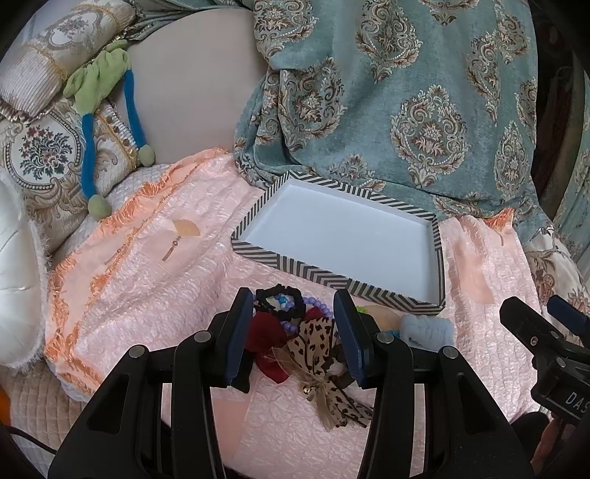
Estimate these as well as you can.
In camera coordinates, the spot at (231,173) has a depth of 51.2 cm.
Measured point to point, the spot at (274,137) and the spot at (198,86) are 29.3 cm apart.
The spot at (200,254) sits 33.5 cm from the camera.
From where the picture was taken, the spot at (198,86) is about 48.5 cm away.
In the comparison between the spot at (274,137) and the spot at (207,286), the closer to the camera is the spot at (207,286).
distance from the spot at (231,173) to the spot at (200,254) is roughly 25.3 cm
